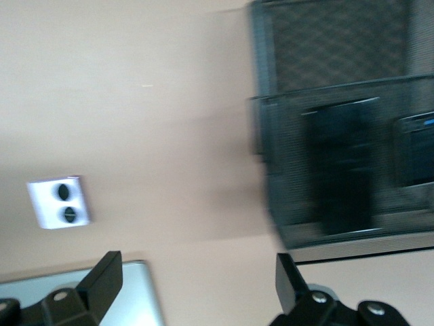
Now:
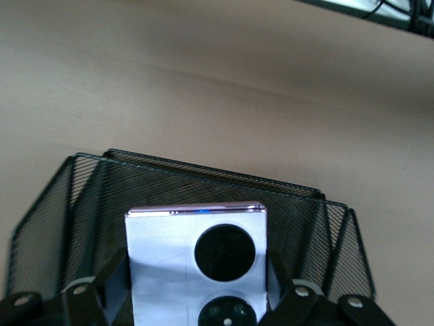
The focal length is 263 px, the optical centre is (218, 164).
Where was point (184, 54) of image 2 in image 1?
out of view
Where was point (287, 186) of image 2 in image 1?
out of view
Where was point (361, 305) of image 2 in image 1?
on the gripper
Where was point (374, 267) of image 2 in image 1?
out of view
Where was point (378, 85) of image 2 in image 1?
out of view
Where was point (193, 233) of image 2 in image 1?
out of view
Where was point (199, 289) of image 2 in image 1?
out of view
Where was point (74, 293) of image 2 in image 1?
on the gripper
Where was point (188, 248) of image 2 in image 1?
out of view
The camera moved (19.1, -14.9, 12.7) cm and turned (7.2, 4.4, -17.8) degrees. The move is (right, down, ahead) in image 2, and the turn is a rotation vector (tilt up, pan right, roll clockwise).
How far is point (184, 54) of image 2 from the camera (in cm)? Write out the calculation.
Match in image 1: out of view, so can't triangulate
Estimated depth ≈ 27.9 cm
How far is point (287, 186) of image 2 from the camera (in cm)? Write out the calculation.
Match in image 1: out of view, so can't triangulate
Estimated depth ≈ 29.5 cm
